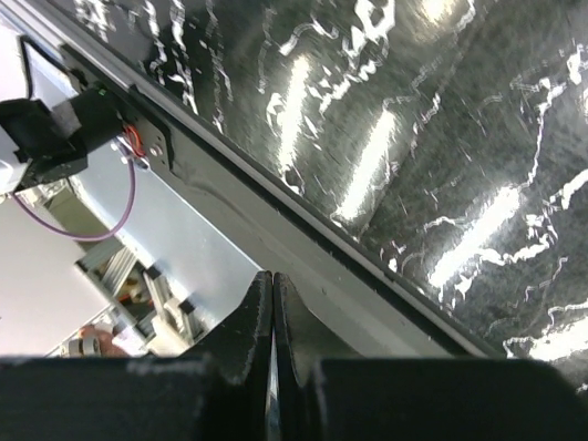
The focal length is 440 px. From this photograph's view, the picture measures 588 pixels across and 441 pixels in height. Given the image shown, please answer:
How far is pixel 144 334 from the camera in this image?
214.4 cm

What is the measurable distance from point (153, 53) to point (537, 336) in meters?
0.379

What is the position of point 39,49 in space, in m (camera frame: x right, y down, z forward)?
(-0.355, -0.239, 0.586)

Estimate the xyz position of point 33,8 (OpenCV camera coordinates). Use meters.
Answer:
(-0.320, -0.261, 0.517)

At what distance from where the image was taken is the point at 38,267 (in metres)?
2.154

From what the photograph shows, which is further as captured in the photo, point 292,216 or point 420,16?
point 292,216

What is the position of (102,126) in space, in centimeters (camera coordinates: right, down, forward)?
(-21.6, -10.5, 47.9)

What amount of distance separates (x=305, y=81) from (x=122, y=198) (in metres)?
0.573

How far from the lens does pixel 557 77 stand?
0.182 m

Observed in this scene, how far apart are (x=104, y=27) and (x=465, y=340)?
1.435 ft

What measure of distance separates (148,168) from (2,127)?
18.7 centimetres

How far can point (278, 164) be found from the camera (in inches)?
14.22

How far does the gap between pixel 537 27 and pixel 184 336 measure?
97.8 centimetres

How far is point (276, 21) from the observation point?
26.8 cm

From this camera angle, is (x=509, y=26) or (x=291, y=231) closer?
(x=509, y=26)

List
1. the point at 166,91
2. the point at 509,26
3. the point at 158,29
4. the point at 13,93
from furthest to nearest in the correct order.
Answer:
the point at 13,93 > the point at 166,91 > the point at 158,29 > the point at 509,26

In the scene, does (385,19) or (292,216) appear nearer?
(385,19)

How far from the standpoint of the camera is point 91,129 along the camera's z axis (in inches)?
18.44

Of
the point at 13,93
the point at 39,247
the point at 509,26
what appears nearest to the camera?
the point at 509,26

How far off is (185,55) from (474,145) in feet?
0.807

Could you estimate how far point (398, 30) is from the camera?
21.7 cm

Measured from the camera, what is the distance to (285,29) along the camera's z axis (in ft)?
0.875

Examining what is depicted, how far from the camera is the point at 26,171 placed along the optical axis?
0.417 m
